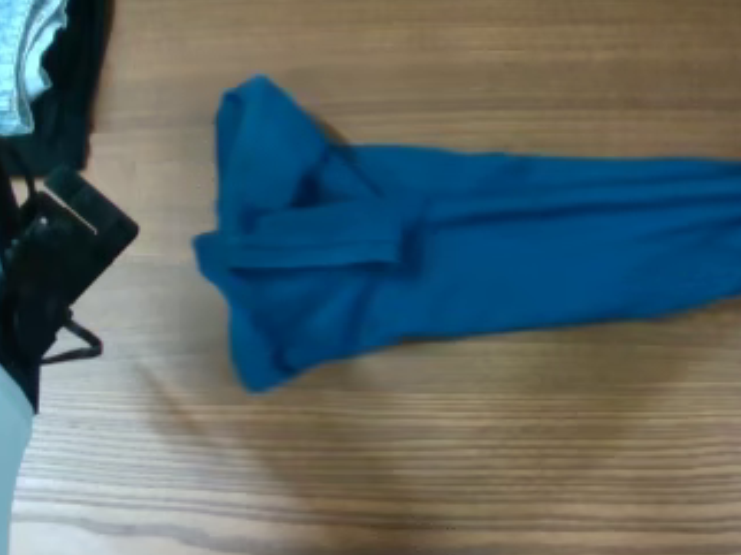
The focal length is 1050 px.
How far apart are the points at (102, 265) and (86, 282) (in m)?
0.01
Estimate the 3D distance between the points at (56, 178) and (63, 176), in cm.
0.5
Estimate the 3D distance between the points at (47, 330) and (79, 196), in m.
0.17
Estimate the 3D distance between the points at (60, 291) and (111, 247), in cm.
6.6
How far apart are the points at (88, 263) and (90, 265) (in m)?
0.002
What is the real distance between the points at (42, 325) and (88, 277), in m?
0.14
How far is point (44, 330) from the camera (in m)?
0.57
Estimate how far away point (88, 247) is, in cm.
70.4
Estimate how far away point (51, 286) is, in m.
0.65
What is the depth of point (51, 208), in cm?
69.3
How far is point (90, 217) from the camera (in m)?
0.72
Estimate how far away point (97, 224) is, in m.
0.72
